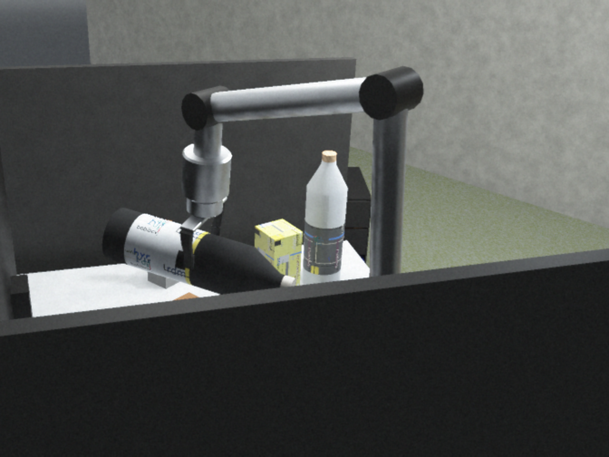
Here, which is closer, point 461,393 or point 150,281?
point 461,393

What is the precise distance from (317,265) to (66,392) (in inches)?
44.85

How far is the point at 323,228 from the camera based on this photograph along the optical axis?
1.645 m

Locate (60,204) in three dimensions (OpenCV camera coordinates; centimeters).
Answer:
(-55.4, -5.5, 173.4)

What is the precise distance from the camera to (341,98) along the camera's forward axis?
913 millimetres

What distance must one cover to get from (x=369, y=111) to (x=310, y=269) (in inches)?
33.42

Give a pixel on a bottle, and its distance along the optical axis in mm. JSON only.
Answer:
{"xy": [209, 251], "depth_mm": 1176}

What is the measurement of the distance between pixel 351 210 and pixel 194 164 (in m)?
1.563

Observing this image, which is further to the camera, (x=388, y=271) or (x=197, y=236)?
(x=197, y=236)

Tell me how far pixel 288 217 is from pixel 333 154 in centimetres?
35.9

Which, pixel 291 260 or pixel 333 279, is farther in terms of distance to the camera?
pixel 333 279

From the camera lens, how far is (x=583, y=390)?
746mm

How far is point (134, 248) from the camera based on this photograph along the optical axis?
1.202 meters

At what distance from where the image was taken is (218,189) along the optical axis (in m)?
1.121

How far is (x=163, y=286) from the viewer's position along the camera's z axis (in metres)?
1.688

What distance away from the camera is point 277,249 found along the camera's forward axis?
4.915ft

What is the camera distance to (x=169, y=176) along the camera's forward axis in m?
1.786

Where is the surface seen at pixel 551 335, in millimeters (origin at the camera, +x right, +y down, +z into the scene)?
(226, 98, 700)
